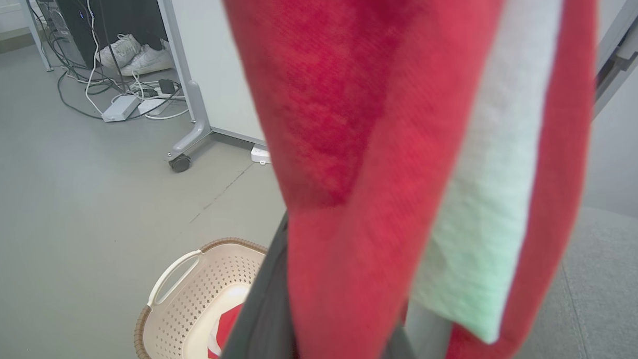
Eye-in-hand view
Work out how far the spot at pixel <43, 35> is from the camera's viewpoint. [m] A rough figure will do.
1.38 meters

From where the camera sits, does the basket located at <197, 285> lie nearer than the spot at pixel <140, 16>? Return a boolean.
true

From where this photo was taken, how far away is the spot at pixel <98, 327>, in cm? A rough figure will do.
50 centimeters

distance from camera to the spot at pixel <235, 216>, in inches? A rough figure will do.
29 inches

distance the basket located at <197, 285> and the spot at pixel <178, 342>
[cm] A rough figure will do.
10 centimeters

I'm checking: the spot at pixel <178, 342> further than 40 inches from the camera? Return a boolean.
false

